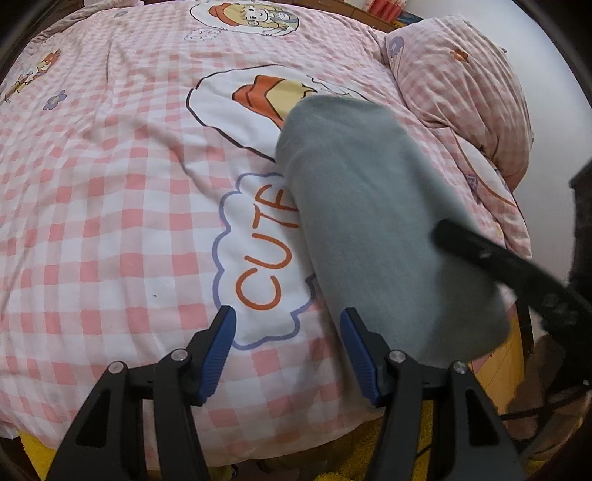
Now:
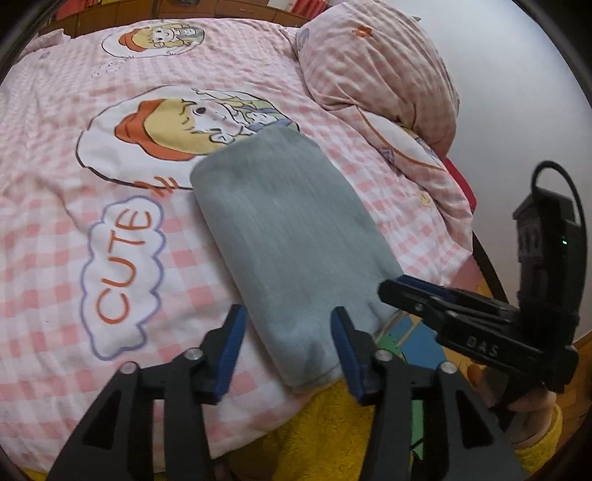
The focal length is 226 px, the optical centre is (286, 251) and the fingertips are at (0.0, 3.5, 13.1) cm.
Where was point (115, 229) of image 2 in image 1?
[257, 204]
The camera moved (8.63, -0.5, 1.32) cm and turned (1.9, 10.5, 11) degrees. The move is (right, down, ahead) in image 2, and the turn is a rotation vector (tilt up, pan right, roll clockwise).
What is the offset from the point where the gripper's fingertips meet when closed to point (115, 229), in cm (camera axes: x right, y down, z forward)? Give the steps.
Match in image 1: (257, 204)
Lens distortion: too large to triangulate
Depth by eye ≈ 15.0 cm
Right of the camera ≈ -14.4 cm
Down from the camera ≈ -1.8 cm
Offset = (right, down, depth) − fingertips = (-14.4, -1.8, 15.0) − (0.0, 3.5, 13.1) = (-14.4, -5.3, 1.9) cm
Would the fingertips close on that exact spot? no
